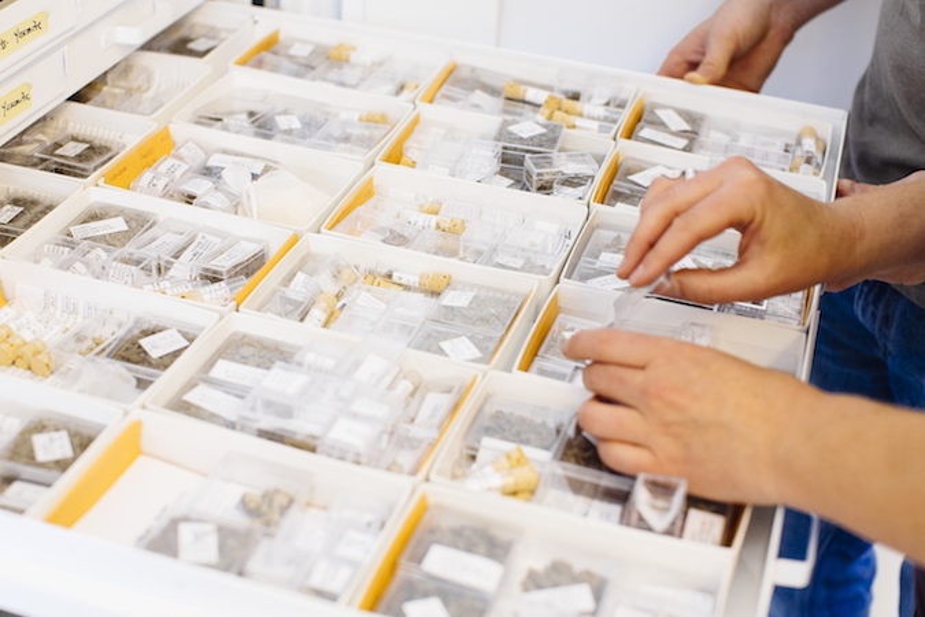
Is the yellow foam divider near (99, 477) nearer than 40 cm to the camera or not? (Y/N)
N
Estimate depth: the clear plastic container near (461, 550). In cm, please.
85.3 cm
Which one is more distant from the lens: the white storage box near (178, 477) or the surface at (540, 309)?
The surface at (540, 309)
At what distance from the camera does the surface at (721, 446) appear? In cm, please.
84.0 cm
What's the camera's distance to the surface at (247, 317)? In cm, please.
99.8 cm
